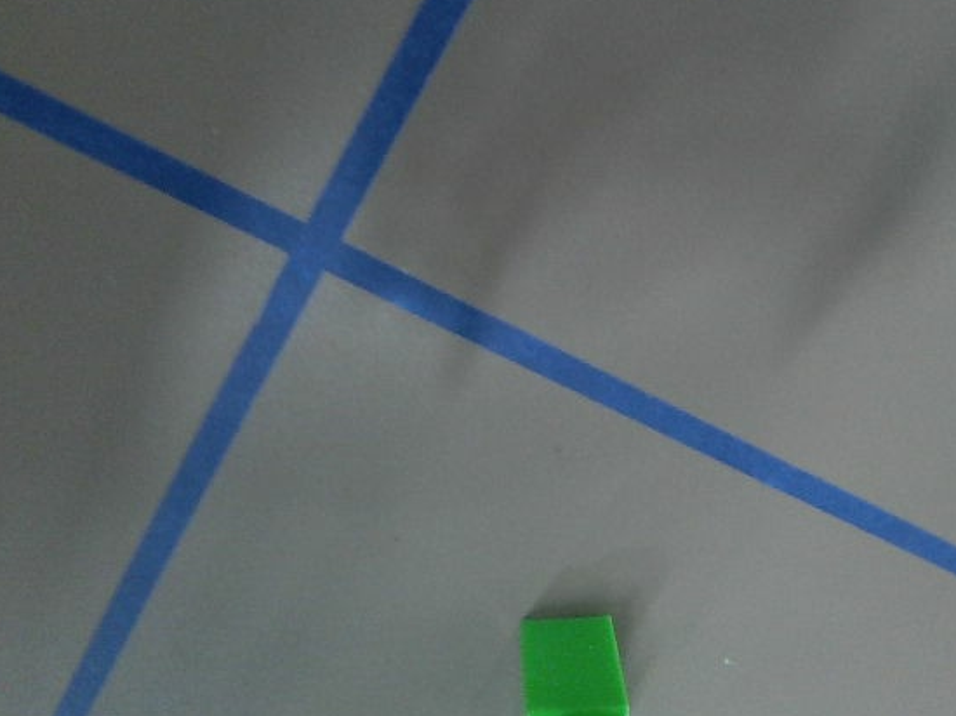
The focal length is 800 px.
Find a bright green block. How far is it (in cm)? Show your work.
Pixel: (569, 654)
Endpoints: (524, 674), (621, 669)
Apparent size = √((621 − 524)² + (674 − 669)²) = 97 px
Real size ≈ 3.1 cm
Distance = focal length × real size ÷ apparent size = 800 × 3.1 ÷ 97 = 25.6 cm
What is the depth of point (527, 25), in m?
0.20
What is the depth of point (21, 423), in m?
0.23
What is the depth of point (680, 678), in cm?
28.9
